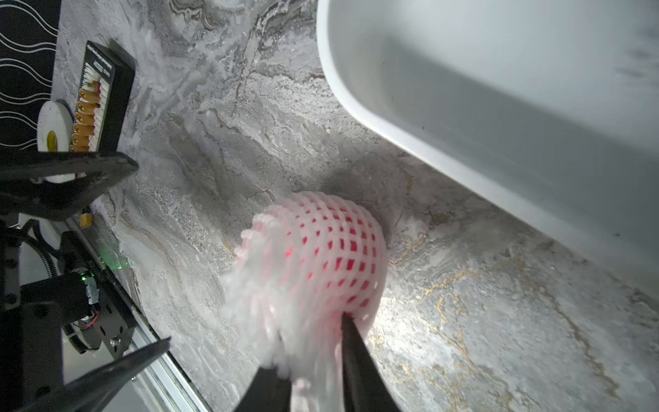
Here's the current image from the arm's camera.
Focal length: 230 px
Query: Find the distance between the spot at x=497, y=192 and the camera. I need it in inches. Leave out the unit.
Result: 3.0
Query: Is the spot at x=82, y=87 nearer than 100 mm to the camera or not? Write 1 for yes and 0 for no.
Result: 0
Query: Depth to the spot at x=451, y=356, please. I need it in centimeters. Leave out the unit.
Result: 14.5
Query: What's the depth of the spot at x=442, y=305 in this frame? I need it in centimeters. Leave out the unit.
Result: 14.6
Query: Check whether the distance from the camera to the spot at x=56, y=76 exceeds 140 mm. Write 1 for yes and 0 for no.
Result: 1
